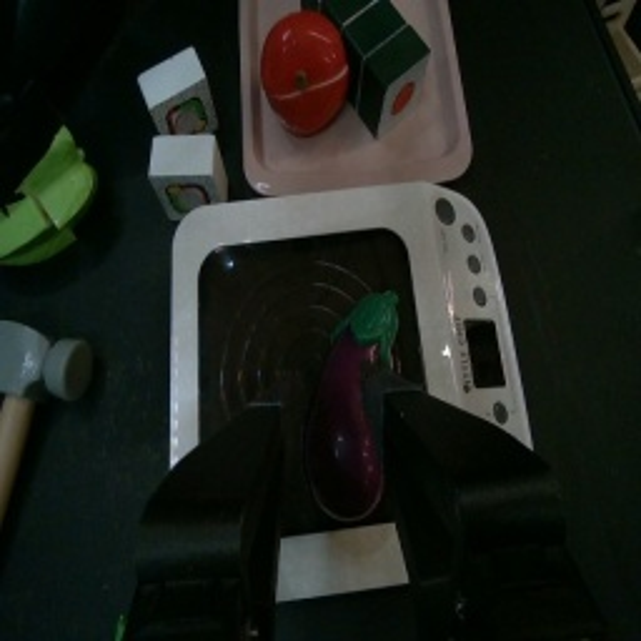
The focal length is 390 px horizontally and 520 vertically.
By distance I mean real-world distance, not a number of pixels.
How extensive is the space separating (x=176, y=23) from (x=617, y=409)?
1.119 feet

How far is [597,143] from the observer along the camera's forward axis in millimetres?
262

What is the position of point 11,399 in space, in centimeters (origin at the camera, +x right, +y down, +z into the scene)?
(-15.7, 2.9, 19.7)

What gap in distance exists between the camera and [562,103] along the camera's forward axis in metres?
0.27

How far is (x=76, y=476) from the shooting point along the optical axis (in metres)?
0.21

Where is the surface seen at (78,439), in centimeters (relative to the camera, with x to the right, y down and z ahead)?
(-13.2, 4.7, 21.1)

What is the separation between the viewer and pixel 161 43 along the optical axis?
273 millimetres

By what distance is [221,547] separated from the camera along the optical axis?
0.226 feet

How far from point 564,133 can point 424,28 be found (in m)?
0.11

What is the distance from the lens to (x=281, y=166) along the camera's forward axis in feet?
0.83

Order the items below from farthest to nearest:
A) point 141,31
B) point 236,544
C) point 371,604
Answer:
point 141,31 > point 371,604 > point 236,544

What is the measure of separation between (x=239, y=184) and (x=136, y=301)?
8.2 cm

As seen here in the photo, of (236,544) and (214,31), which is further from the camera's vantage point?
(214,31)

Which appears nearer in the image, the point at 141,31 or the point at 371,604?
the point at 371,604

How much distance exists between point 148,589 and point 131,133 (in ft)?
0.80

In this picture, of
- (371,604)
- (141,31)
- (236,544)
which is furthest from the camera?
(141,31)

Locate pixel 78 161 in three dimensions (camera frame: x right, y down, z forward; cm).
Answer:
(-13.3, -6.7, 21.4)

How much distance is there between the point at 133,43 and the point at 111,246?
4.64 inches

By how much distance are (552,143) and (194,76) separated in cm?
23.3

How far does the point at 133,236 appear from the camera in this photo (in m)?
0.24

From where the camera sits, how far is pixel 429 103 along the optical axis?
0.27m

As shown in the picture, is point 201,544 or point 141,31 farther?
point 141,31

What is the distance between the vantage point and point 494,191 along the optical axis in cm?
25.3
